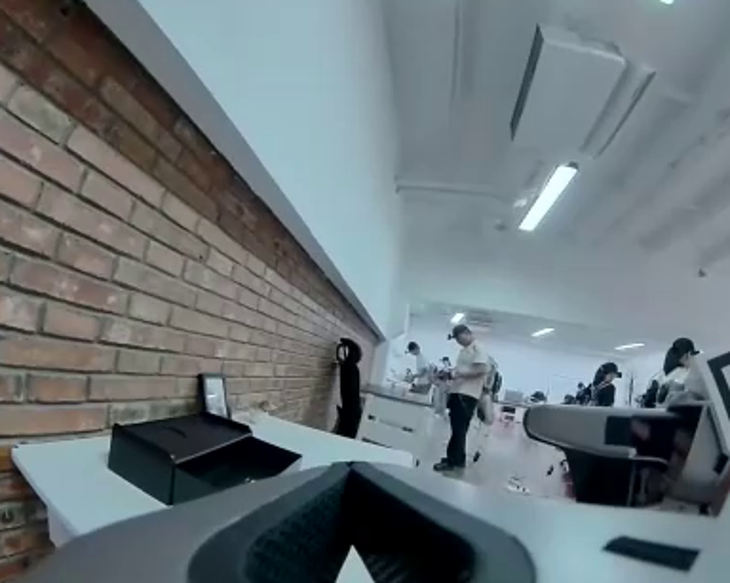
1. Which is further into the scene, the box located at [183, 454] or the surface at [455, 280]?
It's the surface at [455, 280].
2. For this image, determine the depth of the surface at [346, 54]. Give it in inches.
I'd estimate 41.7 in.
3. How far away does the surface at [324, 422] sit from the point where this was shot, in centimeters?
It's roughly 193.9 cm from the lens.
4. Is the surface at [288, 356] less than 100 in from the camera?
yep
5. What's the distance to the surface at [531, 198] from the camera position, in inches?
About 103.0 in.
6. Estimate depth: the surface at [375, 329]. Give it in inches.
The camera is 124.6 in from the surface at [375, 329].
